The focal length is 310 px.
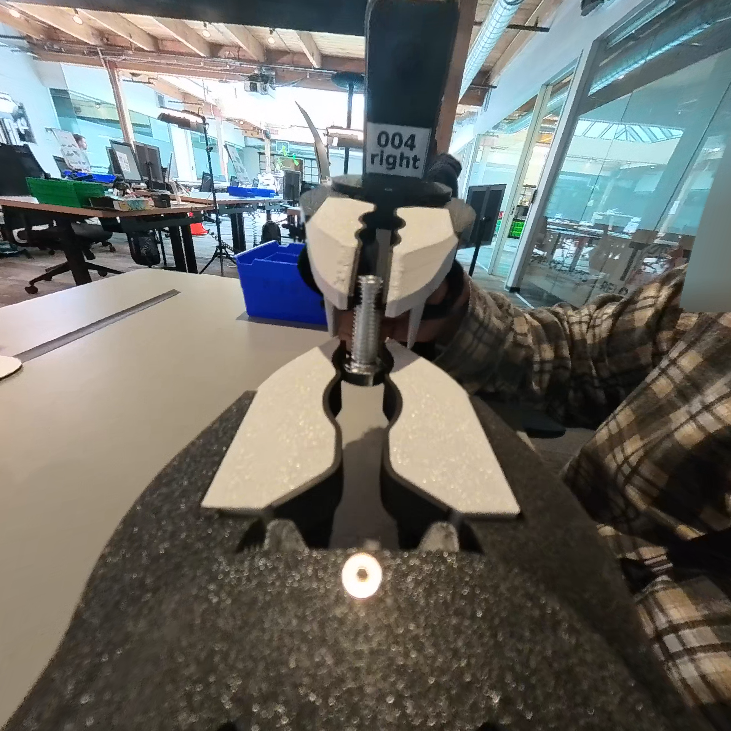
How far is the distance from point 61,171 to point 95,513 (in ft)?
20.75

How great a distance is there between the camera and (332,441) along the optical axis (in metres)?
0.08

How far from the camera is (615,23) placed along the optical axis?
257.3 cm

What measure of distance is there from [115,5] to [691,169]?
18.435ft

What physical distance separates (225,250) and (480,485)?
162.43 inches

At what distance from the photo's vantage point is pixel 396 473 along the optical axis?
71mm

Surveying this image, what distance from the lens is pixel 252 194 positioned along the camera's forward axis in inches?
157.53

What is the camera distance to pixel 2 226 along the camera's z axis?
10.135ft

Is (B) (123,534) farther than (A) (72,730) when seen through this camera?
Yes

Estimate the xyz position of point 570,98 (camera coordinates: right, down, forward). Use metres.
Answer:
(2.070, -2.692, 3.091)

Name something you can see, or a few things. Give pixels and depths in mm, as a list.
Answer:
- silver threaded bolt [366, 316]: 107 mm
- hex nut [362, 362]: 112 mm
- dark strip [98, 326]: 453 mm
- blue bin [276, 281]: 504 mm
- grey table [118, 375]: 351 mm

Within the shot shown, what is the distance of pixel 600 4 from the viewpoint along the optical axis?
281.0 centimetres

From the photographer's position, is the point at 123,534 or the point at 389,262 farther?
the point at 389,262

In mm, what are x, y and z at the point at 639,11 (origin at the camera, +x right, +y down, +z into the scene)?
(2118, -2738, 2375)

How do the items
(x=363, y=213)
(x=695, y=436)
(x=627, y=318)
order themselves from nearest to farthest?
(x=363, y=213)
(x=695, y=436)
(x=627, y=318)

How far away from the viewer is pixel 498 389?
13.77 inches

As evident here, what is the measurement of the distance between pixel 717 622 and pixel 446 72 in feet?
1.09

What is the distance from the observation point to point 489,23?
3.25 m
